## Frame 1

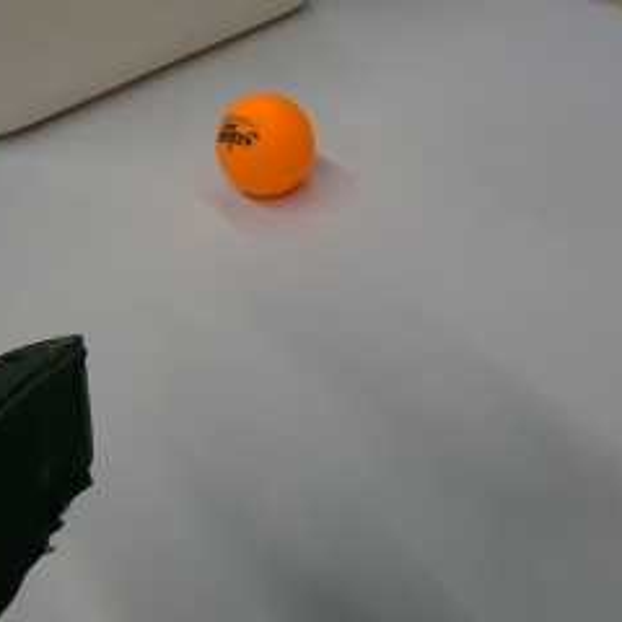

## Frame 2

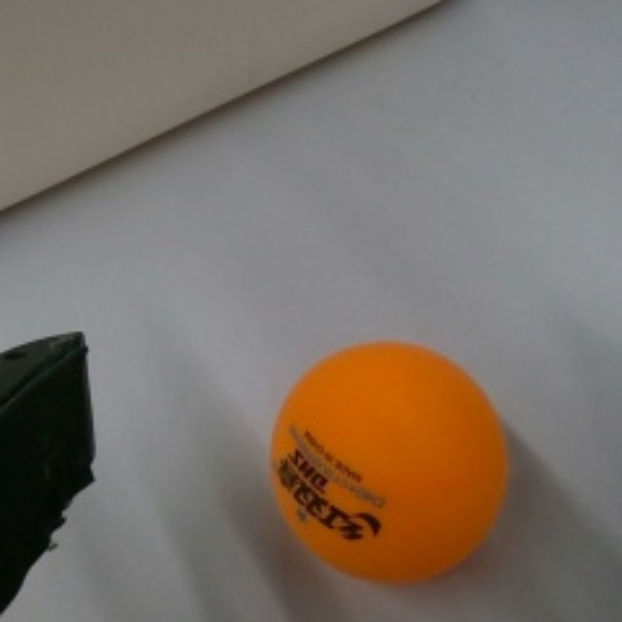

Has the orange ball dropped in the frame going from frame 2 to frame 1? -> no
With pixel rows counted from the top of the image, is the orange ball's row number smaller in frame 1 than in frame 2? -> yes
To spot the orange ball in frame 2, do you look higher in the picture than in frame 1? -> no
